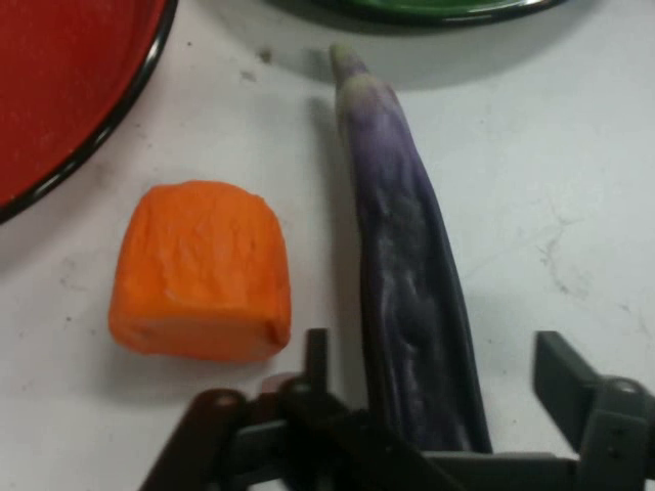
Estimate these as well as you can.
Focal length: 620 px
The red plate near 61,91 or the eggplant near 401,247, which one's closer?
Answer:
the eggplant
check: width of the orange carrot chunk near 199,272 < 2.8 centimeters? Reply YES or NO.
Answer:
NO
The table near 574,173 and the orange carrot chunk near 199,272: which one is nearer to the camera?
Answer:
the orange carrot chunk
